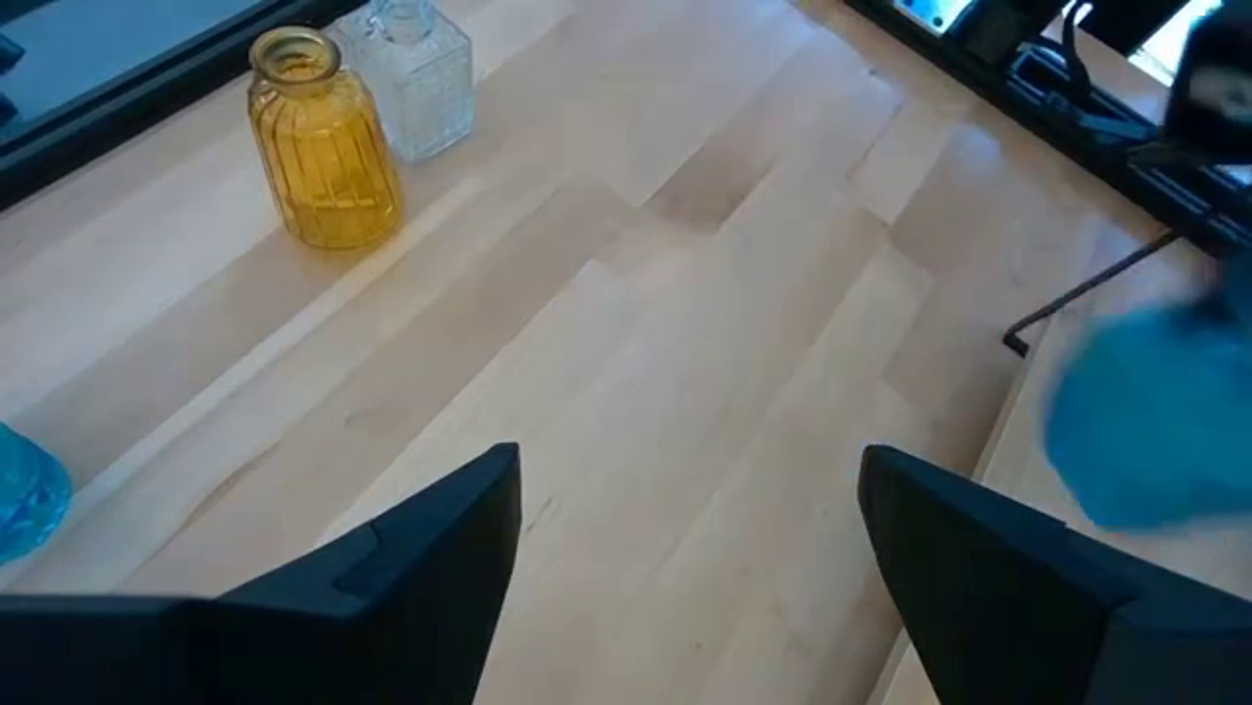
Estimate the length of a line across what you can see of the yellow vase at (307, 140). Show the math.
Real size ≈ 5.5 cm
Opposite edges: (263, 155), (376, 119)
Size in pixels = √((376 - 263)² + (155 - 119)²) = 119 px
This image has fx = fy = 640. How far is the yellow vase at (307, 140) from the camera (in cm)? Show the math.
Depth = focal length · real size / size in pixels = 640 · 5.5 / 119 = 29.6 cm
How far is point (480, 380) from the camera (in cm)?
34.7
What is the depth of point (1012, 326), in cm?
44.6
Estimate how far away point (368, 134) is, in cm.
30.8
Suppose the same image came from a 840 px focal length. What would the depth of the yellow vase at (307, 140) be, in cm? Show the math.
Depth = focal length · real size / size in pixels = 840 · 5.5 / 119 = 38.8 cm
